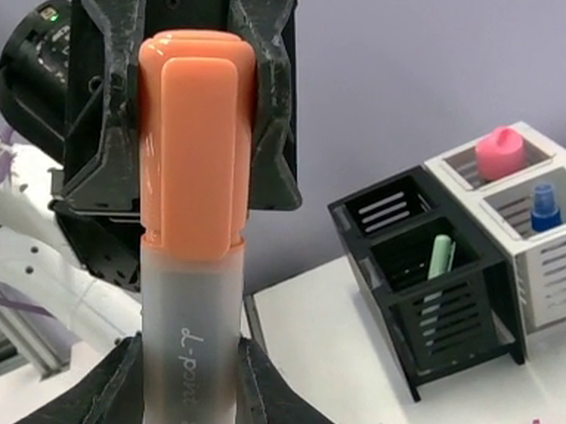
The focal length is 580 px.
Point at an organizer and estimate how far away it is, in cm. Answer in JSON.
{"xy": [451, 322], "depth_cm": 51.4}
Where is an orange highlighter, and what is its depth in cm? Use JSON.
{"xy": [197, 74], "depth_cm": 11.2}
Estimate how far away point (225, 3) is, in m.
0.20
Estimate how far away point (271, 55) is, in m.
0.12
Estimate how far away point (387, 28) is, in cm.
65.9
